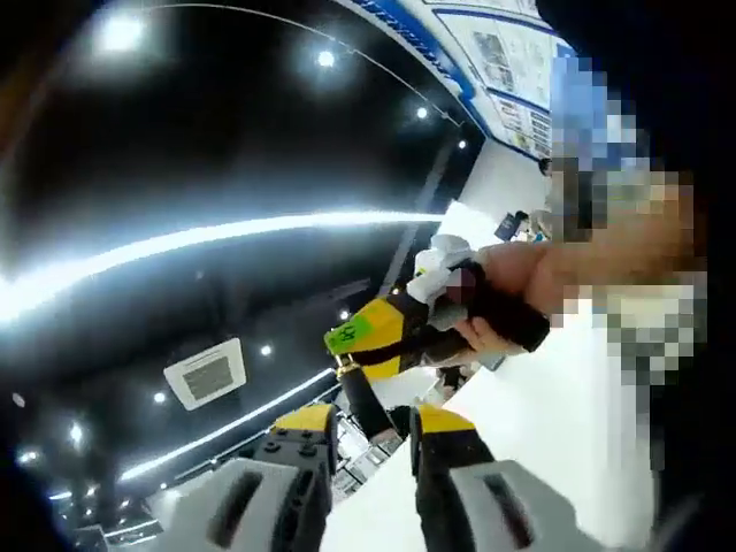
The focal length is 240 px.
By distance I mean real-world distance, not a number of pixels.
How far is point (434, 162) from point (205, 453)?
669.6 centimetres

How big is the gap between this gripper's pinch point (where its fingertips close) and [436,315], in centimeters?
7.2

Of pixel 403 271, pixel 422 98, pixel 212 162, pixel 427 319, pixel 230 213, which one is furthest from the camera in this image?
pixel 403 271

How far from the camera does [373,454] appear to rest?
17.135 ft

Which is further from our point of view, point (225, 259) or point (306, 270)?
point (306, 270)

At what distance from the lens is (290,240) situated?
8.200 ft

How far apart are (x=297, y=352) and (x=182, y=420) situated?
222.4 cm

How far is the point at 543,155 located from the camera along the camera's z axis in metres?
2.42

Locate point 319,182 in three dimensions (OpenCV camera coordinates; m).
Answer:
(-0.546, -1.121, 2.279)

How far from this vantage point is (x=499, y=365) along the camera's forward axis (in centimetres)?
59.8

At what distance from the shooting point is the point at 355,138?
221.2cm

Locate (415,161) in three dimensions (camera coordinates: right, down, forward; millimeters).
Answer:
(617, -1842, 3059)

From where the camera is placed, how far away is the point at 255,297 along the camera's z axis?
99.97 inches

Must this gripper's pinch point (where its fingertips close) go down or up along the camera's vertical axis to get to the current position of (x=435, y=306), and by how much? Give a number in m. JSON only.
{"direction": "up", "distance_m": 0.040}

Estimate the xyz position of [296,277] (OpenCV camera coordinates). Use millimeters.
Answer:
(-928, -166, 2861)

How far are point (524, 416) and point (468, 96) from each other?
3.17 metres

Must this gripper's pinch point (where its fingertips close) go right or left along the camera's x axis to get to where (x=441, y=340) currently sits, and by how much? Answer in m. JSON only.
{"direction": "right", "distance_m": 0.057}

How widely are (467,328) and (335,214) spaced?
240.1 centimetres

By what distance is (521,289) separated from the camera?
16.3 centimetres

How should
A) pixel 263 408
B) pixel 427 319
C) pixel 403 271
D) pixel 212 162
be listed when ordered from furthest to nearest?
pixel 403 271, pixel 263 408, pixel 212 162, pixel 427 319

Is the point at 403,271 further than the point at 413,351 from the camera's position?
Yes

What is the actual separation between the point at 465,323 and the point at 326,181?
251.8cm

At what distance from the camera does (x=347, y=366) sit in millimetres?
138

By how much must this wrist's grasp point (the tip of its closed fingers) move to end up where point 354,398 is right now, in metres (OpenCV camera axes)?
(-0.007, 0.007, -0.002)

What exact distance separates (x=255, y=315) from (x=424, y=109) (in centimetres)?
341.6

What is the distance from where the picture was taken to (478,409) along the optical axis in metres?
0.46

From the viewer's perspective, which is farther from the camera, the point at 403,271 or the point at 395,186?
the point at 403,271
